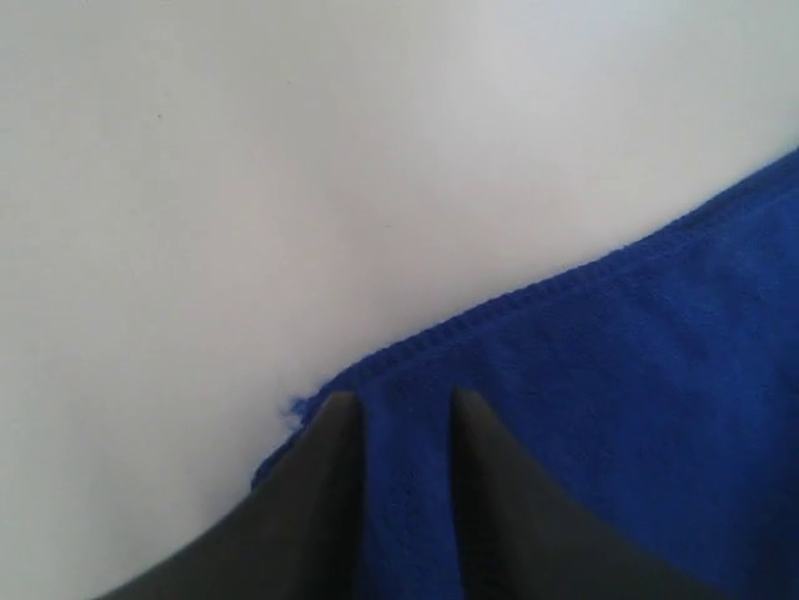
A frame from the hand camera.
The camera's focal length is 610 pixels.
Can you tell me the distance from the gripper's fingers to the towel near (624,376)? Tell me briefly. approx 8.5 cm
